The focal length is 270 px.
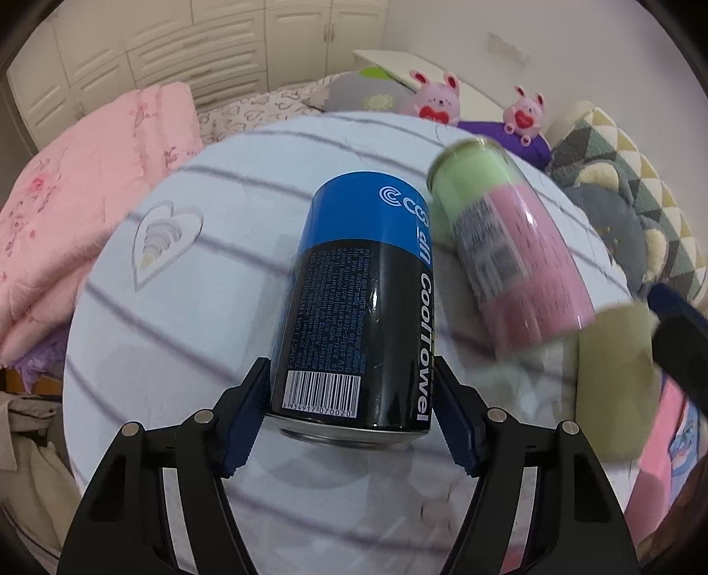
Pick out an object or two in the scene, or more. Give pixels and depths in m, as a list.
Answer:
- round cloth-covered table [186,345]: 0.130 m

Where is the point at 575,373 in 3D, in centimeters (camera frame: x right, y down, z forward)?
(16.9, 6.2, 14.3)

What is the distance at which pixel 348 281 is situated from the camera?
9.0 cm

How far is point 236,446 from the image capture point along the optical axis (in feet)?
0.219

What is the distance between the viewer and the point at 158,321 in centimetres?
13.3

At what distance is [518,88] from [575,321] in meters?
0.753

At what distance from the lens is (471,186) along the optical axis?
13.6cm

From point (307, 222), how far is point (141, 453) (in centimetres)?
11.2

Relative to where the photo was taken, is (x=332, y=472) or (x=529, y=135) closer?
(x=332, y=472)

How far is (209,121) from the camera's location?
91.0cm

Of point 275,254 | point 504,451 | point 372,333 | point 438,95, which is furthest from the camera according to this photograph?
point 438,95

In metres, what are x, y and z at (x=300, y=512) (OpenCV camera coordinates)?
(-0.023, 0.110, 0.101)

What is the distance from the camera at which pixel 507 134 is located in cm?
53.7

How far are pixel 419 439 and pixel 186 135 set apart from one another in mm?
887

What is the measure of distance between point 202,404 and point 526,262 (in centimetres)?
17.7

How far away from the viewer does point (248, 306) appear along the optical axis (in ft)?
0.472

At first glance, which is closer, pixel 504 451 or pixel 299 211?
pixel 504 451

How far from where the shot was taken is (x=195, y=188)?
17.7 centimetres
